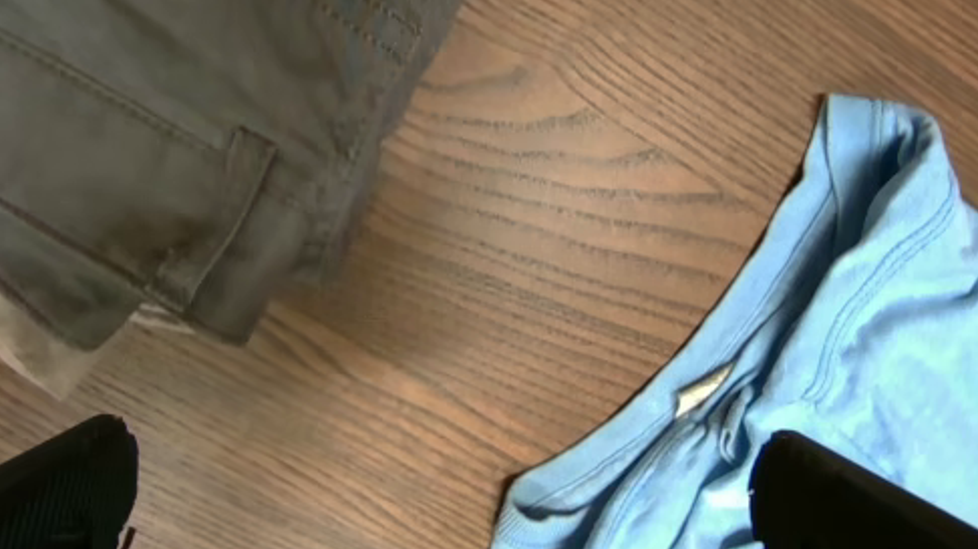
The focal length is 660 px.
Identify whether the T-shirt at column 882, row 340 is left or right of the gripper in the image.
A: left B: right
B
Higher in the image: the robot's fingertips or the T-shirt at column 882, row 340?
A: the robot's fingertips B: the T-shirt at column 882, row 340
B
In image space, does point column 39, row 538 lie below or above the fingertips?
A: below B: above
A
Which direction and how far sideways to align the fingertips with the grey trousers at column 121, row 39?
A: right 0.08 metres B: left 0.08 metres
B
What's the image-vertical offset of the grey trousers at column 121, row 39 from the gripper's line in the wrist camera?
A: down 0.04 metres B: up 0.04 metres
B
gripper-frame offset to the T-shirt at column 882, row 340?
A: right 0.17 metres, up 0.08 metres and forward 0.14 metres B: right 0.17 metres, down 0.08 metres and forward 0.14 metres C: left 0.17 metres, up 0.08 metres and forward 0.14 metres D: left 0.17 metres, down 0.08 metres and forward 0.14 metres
B
